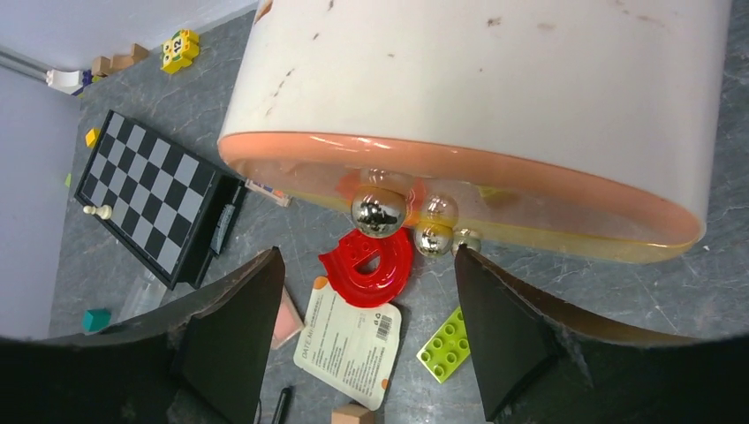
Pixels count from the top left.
fingertips to the chrome knob at x=378, y=213 along approach axis: 14 millimetres
lateral correction for the chrome knob at x=378, y=213: right: 4 millimetres
